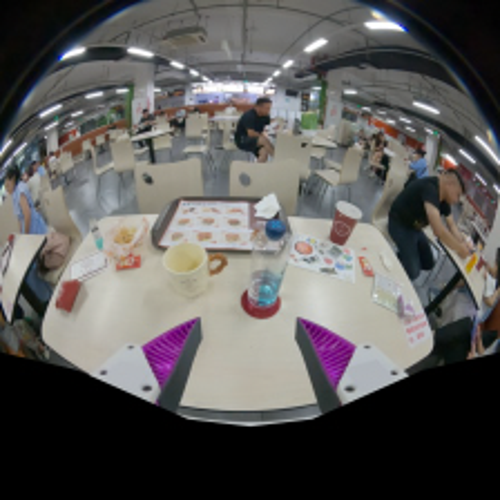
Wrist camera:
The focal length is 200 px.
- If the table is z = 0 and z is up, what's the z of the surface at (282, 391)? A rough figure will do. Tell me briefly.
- Its height is 0.00 m.
